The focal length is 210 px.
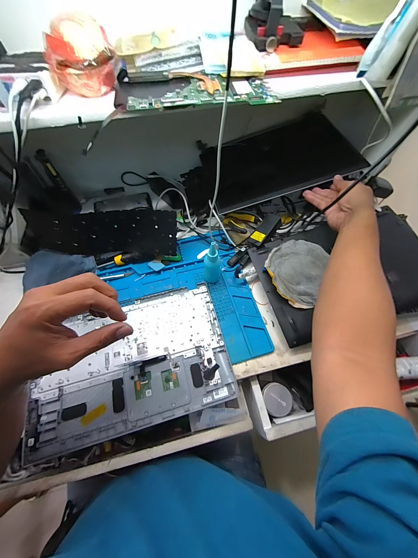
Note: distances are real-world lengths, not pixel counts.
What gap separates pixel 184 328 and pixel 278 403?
0.789 feet

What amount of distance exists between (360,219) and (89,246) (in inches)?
21.58

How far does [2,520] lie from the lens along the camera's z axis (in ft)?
2.741

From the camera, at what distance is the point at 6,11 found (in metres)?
0.365

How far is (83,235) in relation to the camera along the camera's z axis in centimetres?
46.4

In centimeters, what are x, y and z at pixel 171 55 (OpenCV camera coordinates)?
(-6.5, -39.4, 37.2)

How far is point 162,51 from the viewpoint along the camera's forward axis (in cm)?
36.8

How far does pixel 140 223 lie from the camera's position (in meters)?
0.468

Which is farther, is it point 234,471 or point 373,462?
point 234,471

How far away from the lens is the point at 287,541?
0.187 m

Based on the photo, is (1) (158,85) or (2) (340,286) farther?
(1) (158,85)

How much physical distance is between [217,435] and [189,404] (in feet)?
0.246

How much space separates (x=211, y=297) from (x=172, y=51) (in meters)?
0.457

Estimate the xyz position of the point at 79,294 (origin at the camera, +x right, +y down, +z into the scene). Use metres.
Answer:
(-0.135, 0.016, 0.219)

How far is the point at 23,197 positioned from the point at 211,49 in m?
0.495

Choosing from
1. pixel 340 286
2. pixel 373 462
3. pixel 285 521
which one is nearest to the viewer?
pixel 373 462

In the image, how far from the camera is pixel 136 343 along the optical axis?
423mm

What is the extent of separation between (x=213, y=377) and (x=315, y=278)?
11.18 inches

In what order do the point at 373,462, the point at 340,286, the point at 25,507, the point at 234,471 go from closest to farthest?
1. the point at 373,462
2. the point at 340,286
3. the point at 234,471
4. the point at 25,507

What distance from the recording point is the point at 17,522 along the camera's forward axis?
2.812 feet

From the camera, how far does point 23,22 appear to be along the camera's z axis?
395mm

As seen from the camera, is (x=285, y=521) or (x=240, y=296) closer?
(x=285, y=521)

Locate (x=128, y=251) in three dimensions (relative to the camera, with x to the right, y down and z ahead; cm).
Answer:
(-19.0, -6.5, 49.6)
